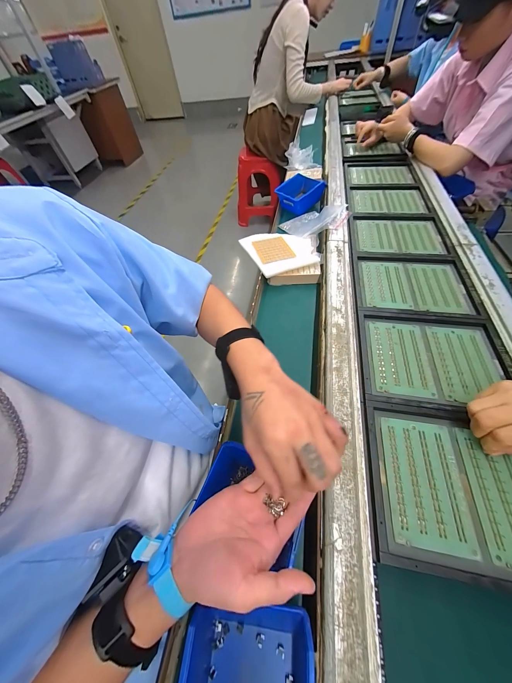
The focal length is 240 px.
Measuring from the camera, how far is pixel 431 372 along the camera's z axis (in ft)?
1.241

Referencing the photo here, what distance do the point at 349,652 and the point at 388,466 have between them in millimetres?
173

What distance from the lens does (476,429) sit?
0.963 ft

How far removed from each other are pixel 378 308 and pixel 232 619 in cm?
49.6

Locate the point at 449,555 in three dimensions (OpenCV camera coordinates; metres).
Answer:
(0.207, 0.229, 0.257)

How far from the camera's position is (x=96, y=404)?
0.649ft

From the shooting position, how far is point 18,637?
0.550 ft

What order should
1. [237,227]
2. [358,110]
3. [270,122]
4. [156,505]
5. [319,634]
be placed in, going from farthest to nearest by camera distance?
1. [237,227]
2. [270,122]
3. [358,110]
4. [156,505]
5. [319,634]

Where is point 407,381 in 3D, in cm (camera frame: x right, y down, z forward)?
(23.6, 6.2, 37.2)

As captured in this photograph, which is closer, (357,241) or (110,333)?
(110,333)

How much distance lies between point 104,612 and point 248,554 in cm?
15.3

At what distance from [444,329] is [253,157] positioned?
176.6cm

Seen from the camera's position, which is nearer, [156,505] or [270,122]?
[156,505]

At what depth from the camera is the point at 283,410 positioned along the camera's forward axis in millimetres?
235

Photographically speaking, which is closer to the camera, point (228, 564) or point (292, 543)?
point (228, 564)

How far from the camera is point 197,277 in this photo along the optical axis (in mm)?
359

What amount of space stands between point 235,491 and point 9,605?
0.183 meters

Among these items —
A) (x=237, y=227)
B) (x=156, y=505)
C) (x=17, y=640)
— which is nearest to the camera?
(x=17, y=640)

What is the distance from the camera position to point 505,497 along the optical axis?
27.7 centimetres

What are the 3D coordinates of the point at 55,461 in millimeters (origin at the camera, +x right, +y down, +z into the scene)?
(-156, 93, 186)

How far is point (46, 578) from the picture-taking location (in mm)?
179

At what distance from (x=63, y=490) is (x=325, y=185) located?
2.993 feet

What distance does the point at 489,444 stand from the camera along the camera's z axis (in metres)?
0.286
